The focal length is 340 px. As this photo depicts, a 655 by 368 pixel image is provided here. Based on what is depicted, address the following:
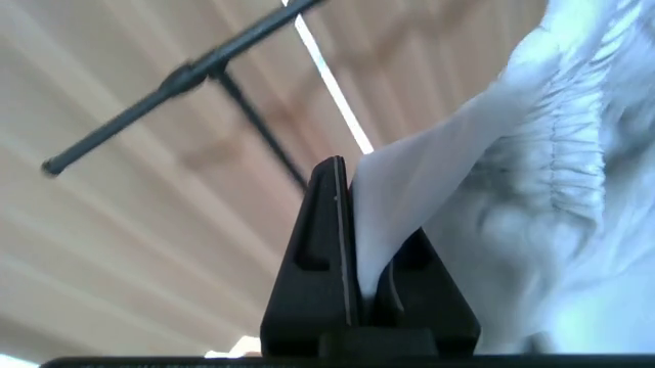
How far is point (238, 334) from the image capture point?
4.032ft

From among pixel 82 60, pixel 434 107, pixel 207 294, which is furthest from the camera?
pixel 207 294

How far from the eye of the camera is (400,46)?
687 millimetres

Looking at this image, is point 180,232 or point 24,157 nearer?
point 24,157

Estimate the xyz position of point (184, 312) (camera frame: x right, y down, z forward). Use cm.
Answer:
(-45.6, 42.5, 108.6)

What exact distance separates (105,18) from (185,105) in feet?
0.612

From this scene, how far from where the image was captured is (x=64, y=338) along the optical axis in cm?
106.3

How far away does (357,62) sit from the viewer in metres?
0.689

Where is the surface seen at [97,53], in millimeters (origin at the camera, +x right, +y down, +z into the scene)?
(-399, -229, 584)

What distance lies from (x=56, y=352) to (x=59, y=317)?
0.173 meters

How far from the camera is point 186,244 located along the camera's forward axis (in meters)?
0.901

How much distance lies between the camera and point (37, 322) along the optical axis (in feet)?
3.244

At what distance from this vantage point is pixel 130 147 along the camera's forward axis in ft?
2.299

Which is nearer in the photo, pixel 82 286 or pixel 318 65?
pixel 318 65

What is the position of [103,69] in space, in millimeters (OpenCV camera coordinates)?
(-400, -208, 601)

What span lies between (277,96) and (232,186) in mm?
250

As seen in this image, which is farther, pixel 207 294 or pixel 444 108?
pixel 207 294

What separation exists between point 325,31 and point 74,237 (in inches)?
30.57

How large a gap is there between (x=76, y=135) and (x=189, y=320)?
72.4 centimetres

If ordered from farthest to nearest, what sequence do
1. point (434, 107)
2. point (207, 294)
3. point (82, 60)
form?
point (207, 294)
point (434, 107)
point (82, 60)

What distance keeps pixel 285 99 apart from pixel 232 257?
504 millimetres

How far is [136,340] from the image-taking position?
1135 millimetres

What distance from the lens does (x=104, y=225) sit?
2.671ft
